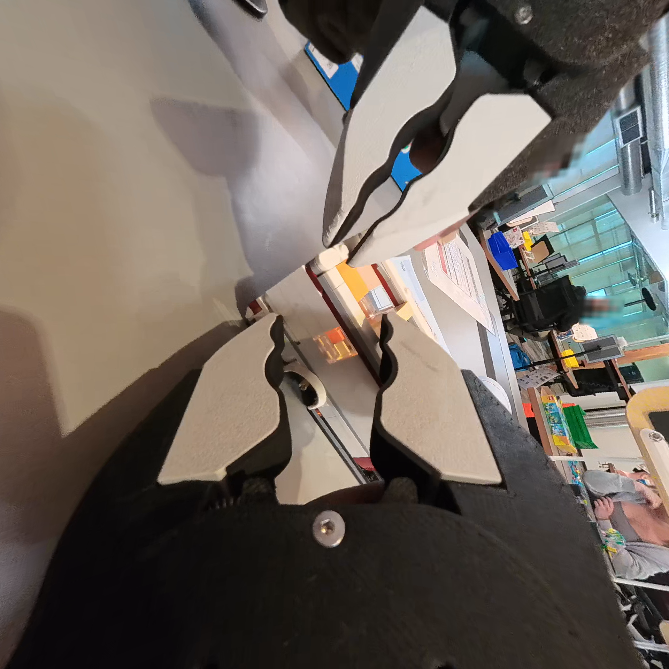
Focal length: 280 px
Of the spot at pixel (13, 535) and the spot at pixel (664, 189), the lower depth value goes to the spot at pixel (13, 535).
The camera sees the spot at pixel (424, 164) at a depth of 16.4 centimeters.
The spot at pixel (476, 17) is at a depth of 10.2 centimeters.
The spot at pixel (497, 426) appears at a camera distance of 7.3 centimeters.
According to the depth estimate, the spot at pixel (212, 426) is 7.3 centimeters from the camera.
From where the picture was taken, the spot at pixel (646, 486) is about 152.4 centimeters away.
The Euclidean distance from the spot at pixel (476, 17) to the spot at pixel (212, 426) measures 16.5 centimeters.
